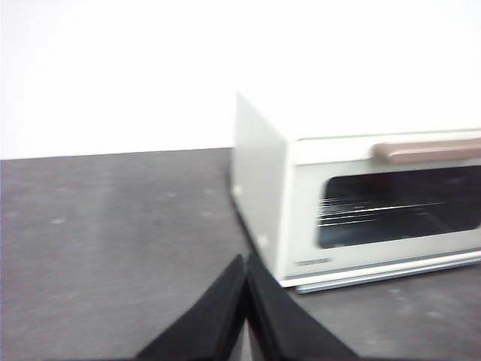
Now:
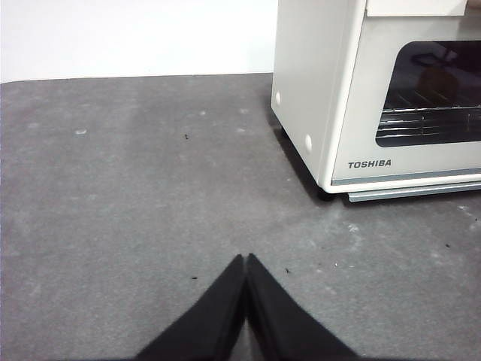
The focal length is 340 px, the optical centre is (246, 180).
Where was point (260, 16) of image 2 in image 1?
[223, 102]
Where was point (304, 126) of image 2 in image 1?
[260, 225]
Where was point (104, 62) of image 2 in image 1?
[78, 143]
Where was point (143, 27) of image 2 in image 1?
[117, 112]
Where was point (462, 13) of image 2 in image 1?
[370, 157]
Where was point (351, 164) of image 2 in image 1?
[297, 263]
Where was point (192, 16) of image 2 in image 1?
[161, 103]
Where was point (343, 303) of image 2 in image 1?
out of view
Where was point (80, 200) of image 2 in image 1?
[60, 299]
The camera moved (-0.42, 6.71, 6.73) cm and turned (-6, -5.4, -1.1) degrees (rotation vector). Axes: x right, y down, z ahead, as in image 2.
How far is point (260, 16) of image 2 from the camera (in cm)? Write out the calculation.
Same point in image 1: (223, 102)
Lens distortion: small
Without the rotation = (223, 102) rotated by (6, 5.4, 1.1) degrees = (257, 63)
Parallax in y = 63 - 16 = 47 px
Pixels from centre = 63 - 180 = -117 px
Depth = (focal length · move down - pixels from centre · move ahead) / parallax = (340 · 6.71 - (-117) · 6.73) / 47 = (2281.4 - (-787.41)) / 47 = 3068.81 / 47 = 65.3 cm
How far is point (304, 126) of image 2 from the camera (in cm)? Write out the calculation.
Same point in image 1: (260, 225)
Lens distortion: small
Without the rotation = (260, 225) rotated by (6, 5.4, 1.1) degrees = (292, 190)
Parallax in y = 190 - 126 = 64 px
Pixels from centre = 190 - 180 = 10 px
Depth = (focal length · move down - pixels from centre · move ahead) / parallax = (340 · 6.71 - 10 · 6.73) / 64 = (2281.4 - 67.3) / 64 = 2214.1 / 64 = 34.6 cm
